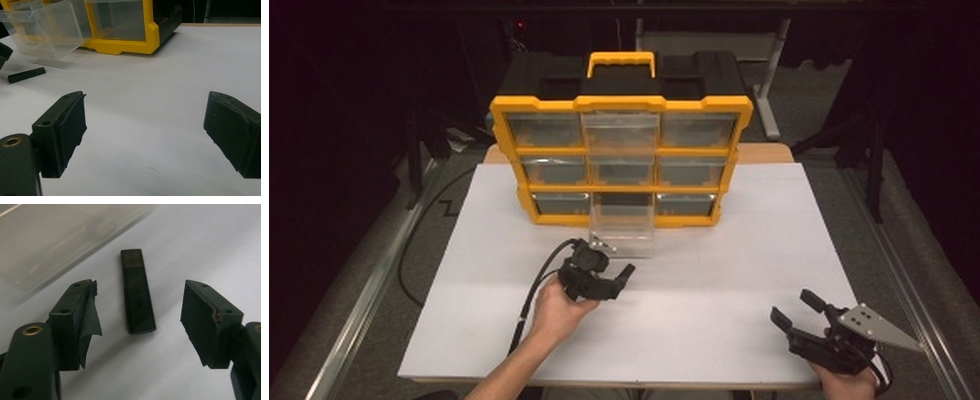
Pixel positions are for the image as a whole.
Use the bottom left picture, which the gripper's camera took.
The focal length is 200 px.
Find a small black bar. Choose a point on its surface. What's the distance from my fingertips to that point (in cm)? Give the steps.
Where the fingertips would meet: at (138, 300), depth: about 10.8 cm
Small black bar: at (138, 292), depth: about 13.6 cm
Forward = object depth - fingertip depth = 13.6 - 10.8 = 2.8 cm
Right of the fingertips: about 0.2 cm
Down from the fingertips: about -0.6 cm
Straight-line distance = sqrt(forward^2 + right^2 + down^2) = sqrt(2.8^2 + 0.2^2 + (-0.6)^2) = 2.9 cm
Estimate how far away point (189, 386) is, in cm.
12.9
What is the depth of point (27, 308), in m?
0.13
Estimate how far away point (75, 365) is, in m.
0.08
